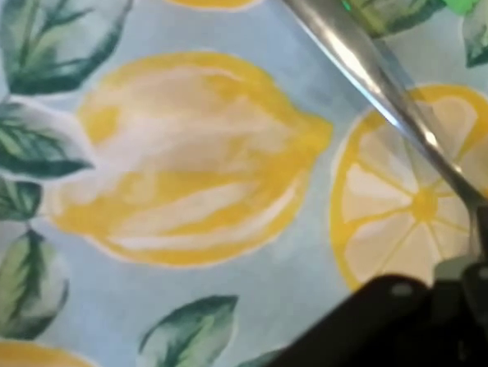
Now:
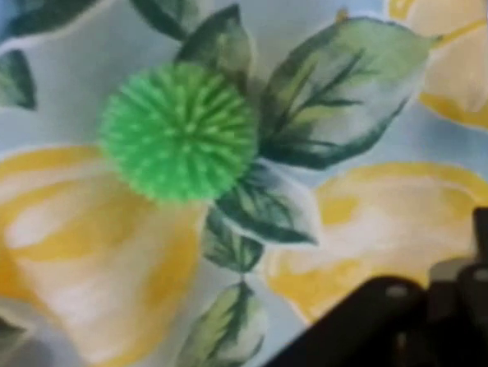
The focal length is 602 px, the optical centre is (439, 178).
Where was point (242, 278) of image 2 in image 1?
[28, 226]
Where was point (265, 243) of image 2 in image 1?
[43, 183]
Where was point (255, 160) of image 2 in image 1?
[8, 100]
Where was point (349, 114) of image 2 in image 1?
[85, 25]
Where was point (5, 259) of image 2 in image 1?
out of view
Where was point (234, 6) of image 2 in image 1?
out of view
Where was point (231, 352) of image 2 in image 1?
[36, 308]
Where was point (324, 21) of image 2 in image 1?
out of view
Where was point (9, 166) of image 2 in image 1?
out of view
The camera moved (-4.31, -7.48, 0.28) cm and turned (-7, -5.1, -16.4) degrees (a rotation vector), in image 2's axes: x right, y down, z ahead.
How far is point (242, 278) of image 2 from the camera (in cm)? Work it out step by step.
In image 1: (28, 226)
Lens distortion: small
With the camera's turn undone = (28, 226) rotated by (7, 5.1, 16.4) degrees = (112, 47)
Parallax in y = 47 - 278 = -231 px
Pixels from centre = 47 - 178 = -131 px
Depth = (focal length * move down - pixels from centre * move ahead) / parallax = (602 * (-7.48) - (-131) * 0.28) / (-231) = (-4502.96 - (-36.68)) / (-231) = -4466.28 / (-231) = 19.3 cm
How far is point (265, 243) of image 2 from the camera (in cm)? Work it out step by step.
In image 1: (43, 183)
Lens distortion: small
With the camera's turn undone = (43, 183) rotated by (7, 5.1, 16.4) degrees = (133, 11)
Parallax in y = 11 - 243 = -232 px
Pixels from centre = 11 - 178 = -167 px
Depth = (focal length * move down - pixels from centre * move ahead) / parallax = (602 * (-7.48) - (-167) * 0.28) / (-232) = (-4502.96 - (-46.76)) / (-232) = -4456.2 / (-232) = 19.2 cm
